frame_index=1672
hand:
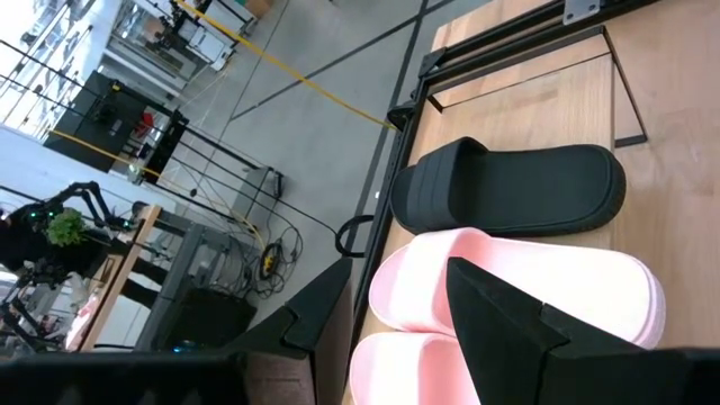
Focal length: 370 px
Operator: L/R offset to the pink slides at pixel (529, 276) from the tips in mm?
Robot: right 120 millimetres
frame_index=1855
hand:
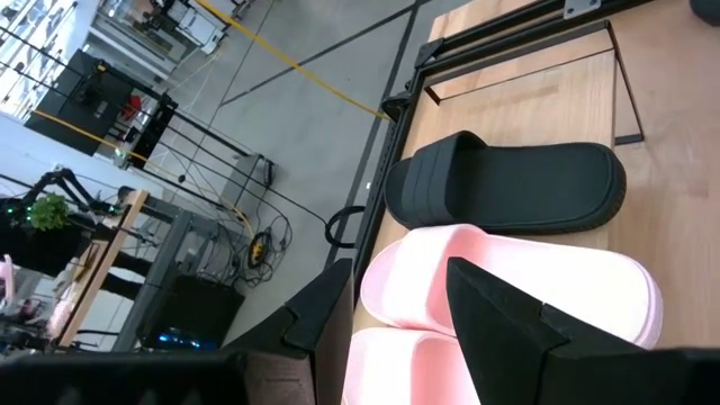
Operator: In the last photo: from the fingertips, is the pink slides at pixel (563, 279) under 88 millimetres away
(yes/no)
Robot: no
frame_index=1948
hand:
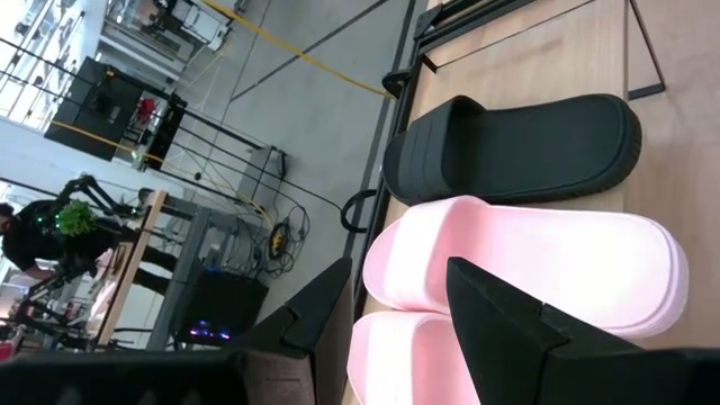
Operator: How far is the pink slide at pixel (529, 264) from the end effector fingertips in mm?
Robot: 177 millimetres
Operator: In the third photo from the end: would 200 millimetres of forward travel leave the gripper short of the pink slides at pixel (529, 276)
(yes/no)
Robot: no
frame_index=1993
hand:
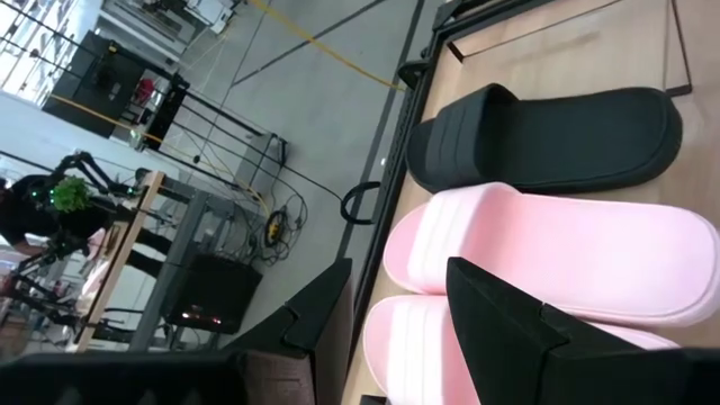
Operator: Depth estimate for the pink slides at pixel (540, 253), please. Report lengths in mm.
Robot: 263 millimetres
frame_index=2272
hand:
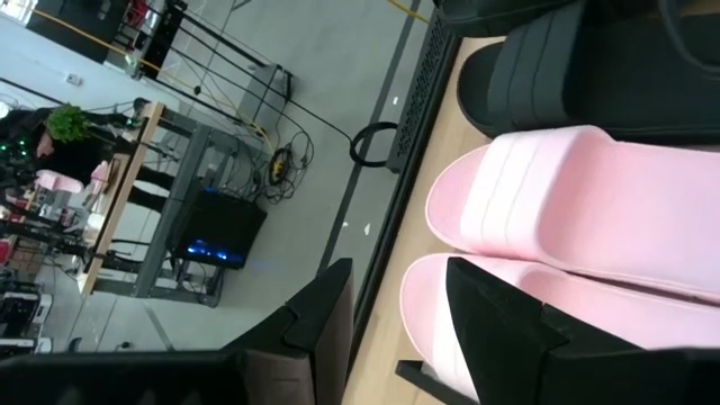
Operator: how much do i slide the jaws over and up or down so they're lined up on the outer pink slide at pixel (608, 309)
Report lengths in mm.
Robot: right 132 millimetres; down 73 millimetres
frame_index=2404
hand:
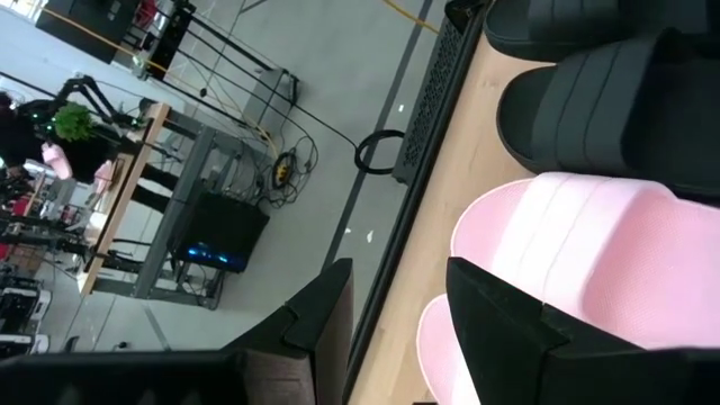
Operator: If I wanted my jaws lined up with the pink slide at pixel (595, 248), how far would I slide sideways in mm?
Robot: right 118 millimetres
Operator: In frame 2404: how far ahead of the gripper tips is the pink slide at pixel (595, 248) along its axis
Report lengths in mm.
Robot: 83 millimetres
